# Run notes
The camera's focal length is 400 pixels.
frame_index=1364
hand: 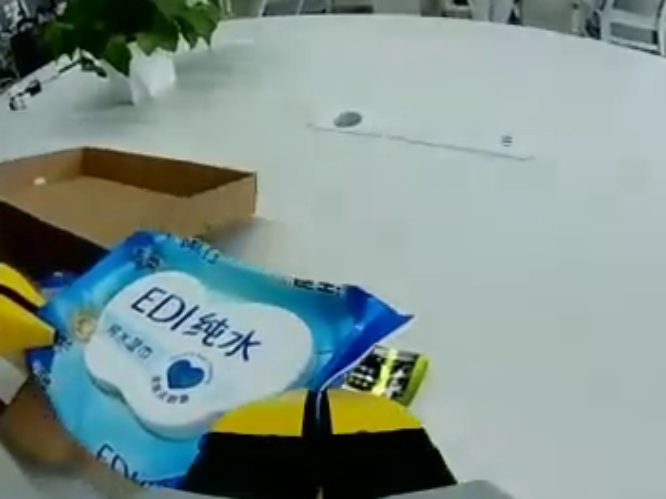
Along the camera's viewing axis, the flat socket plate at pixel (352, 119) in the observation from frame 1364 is 52 cm out.
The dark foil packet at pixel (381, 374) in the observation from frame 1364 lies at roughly 26 cm from the camera.
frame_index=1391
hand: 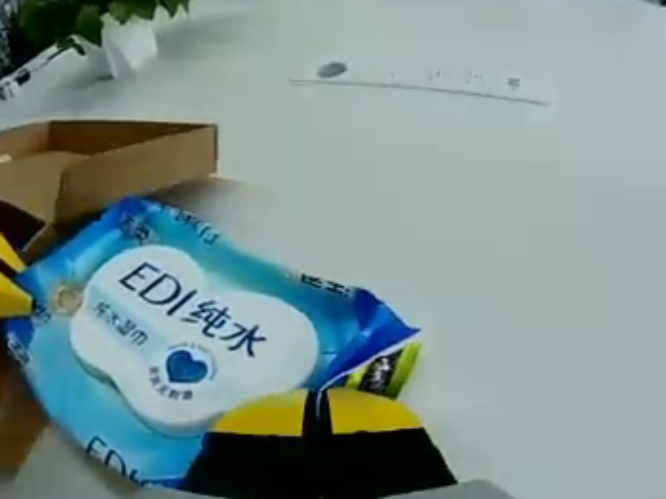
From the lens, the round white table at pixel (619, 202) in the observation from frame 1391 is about 24 cm away.
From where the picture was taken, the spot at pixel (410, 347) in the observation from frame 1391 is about 20 cm away.
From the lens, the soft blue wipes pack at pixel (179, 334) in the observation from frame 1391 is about 14 cm away.
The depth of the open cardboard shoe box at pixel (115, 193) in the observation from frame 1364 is 41 cm.
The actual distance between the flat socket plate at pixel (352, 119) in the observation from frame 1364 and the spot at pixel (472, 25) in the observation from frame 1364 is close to 52 cm.
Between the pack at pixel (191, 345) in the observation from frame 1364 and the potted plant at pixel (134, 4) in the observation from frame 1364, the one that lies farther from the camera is the potted plant.
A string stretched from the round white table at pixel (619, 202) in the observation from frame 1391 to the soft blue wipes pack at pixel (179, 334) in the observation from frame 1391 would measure 29 cm.
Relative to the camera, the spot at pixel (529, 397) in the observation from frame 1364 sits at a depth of 24 cm.
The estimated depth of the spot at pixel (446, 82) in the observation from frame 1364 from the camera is 57 cm.
